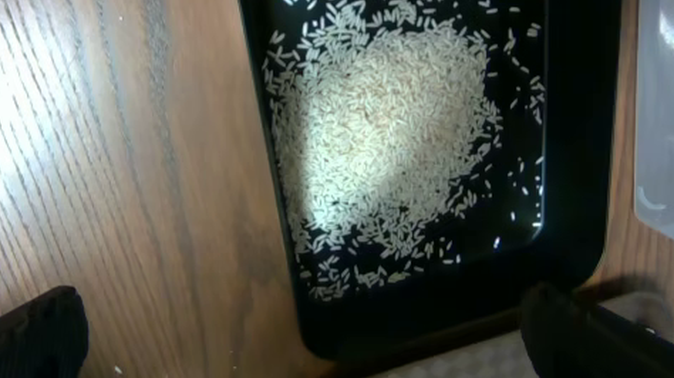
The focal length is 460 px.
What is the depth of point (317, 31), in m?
0.236
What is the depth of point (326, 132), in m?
0.252
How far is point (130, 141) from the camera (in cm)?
23.3
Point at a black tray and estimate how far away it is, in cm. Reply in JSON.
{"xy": [359, 324], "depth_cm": 28.2}
